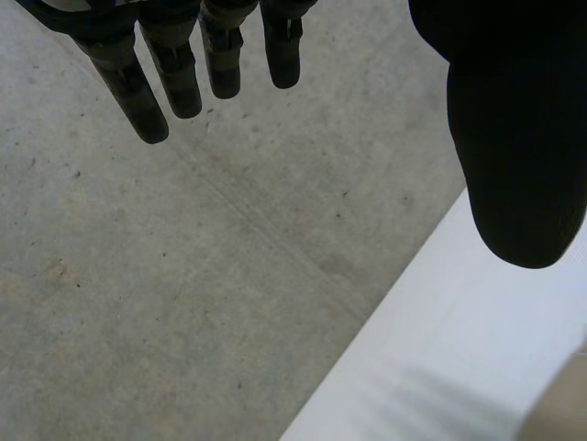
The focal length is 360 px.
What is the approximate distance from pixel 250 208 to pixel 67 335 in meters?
0.317

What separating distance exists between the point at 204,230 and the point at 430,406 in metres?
0.383

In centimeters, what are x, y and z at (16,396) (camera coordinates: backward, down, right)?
(-47.4, 22.9, -36.9)

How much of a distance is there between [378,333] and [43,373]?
0.472 metres

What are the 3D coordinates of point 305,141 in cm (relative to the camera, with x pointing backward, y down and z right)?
(-61.7, -14.0, 2.0)

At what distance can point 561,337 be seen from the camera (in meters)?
0.295

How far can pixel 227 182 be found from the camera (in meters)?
0.577

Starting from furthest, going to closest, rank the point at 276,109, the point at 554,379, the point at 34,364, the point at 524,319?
1. the point at 276,109
2. the point at 34,364
3. the point at 524,319
4. the point at 554,379

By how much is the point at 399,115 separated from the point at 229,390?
0.555m

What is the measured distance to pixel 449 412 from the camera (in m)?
0.329

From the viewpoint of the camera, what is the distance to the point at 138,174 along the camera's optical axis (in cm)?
54.5

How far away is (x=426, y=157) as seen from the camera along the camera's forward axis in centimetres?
67.3

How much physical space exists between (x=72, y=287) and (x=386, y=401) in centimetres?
44.5

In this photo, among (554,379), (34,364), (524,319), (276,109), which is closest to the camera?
(554,379)

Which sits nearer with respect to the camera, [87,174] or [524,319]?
[524,319]

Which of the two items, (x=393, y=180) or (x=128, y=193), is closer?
(x=128, y=193)

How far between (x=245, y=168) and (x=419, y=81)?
384 mm

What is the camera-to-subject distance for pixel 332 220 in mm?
613

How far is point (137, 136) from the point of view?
1.810 ft

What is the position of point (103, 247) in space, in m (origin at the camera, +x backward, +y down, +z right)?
(-0.521, 0.035, -0.278)

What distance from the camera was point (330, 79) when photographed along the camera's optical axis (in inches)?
25.34

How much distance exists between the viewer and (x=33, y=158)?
0.512 meters

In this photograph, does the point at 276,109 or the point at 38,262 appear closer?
the point at 38,262
